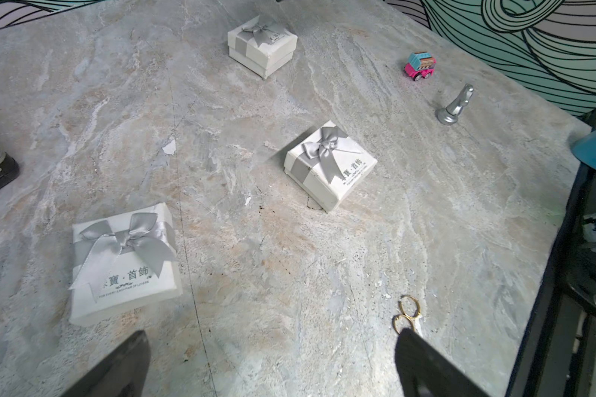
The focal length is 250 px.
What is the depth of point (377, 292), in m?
0.252
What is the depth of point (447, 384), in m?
0.068
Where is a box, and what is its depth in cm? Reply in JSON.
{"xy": [328, 163], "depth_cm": 27.3}
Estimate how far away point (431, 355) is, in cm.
7.7
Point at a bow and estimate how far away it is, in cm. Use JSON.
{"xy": [261, 29], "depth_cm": 37.0}
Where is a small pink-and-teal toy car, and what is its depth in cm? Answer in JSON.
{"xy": [420, 63], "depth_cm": 40.2}
